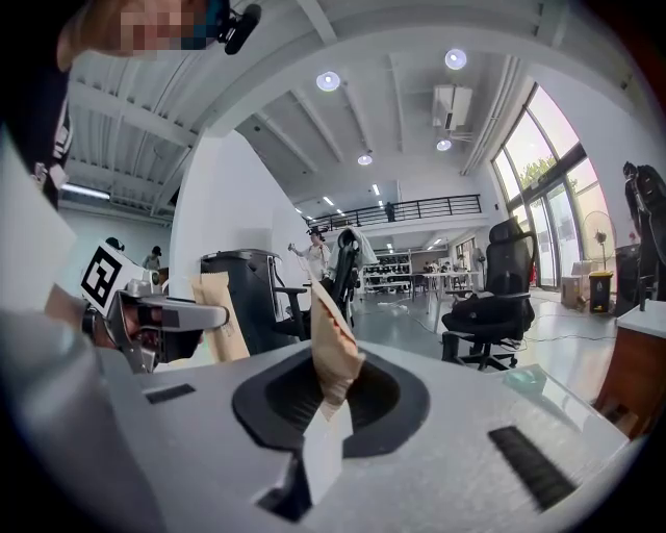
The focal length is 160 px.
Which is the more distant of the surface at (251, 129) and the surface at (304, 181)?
The surface at (304, 181) sits farther back.

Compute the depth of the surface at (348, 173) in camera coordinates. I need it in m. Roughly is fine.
Roughly 6.5 meters from the viewpoint.

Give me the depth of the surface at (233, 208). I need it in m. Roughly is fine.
Roughly 2.2 meters.

